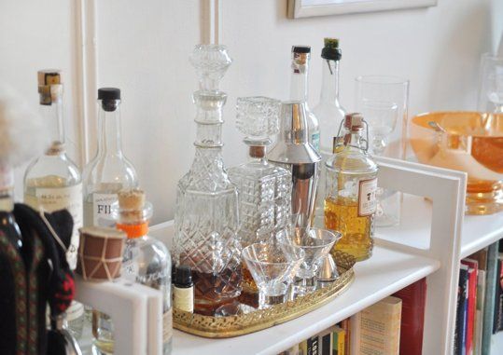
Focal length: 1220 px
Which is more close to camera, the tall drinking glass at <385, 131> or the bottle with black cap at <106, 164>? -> The bottle with black cap
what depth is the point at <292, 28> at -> About 6.2 feet
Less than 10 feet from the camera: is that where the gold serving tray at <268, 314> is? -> Yes
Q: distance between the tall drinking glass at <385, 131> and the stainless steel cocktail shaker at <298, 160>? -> About 1.3 feet
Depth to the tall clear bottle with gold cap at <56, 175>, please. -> About 4.5 feet
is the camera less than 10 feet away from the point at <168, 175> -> Yes
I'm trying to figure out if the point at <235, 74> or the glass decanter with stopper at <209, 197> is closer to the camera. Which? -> The glass decanter with stopper at <209, 197>
